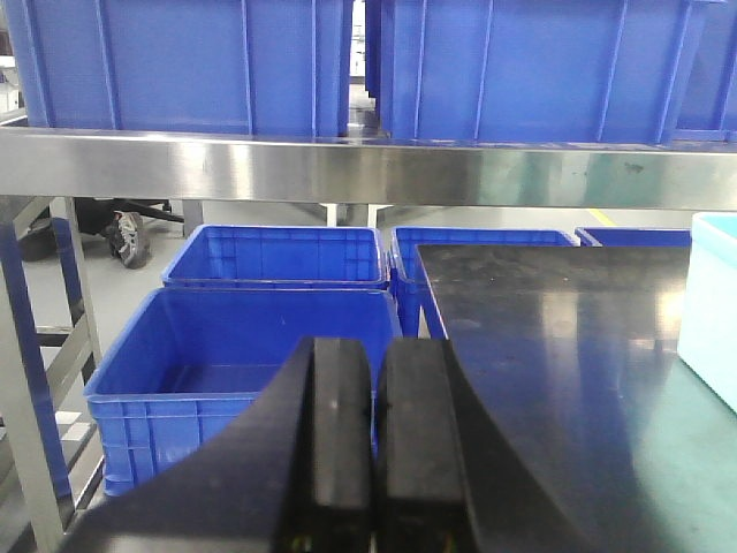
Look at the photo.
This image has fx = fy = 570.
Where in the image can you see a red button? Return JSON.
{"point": null}

Where in the image can you see any blue bins? Return JSON.
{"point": [174, 69]}

